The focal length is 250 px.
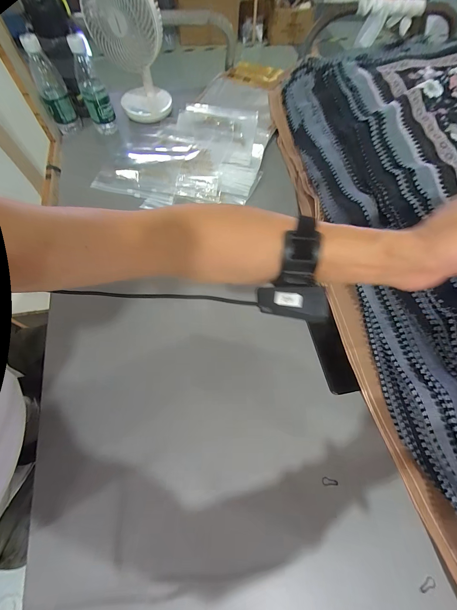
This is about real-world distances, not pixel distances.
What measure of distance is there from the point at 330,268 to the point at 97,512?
430 millimetres

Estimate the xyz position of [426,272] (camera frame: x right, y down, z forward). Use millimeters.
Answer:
(183, -30, 233)

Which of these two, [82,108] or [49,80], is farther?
[82,108]

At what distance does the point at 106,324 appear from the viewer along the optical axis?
0.419 m

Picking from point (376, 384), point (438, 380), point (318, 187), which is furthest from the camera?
point (318, 187)

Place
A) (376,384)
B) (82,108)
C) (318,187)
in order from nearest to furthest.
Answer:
(376,384) → (318,187) → (82,108)

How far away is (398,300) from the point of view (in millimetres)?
381

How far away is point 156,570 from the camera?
31.9cm

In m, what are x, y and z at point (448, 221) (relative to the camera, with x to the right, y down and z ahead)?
(0.186, -0.070, 0.214)

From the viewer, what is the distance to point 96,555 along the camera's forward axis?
32.4cm

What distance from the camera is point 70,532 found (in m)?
0.331

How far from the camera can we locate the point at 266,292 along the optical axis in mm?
261

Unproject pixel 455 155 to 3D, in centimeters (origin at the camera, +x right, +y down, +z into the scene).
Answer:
(38.2, -25.1, 42.6)

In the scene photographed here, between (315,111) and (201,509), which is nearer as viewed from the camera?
(201,509)

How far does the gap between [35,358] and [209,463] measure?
0.376 metres

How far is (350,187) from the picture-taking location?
1.534 ft

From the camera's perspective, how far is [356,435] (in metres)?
0.377

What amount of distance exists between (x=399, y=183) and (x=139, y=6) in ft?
1.991

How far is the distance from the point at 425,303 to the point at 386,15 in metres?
0.906

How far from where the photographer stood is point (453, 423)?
1.012 feet

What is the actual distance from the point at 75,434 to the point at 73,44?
772 millimetres

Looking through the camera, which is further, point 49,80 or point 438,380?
point 49,80

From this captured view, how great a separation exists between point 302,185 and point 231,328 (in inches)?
14.32
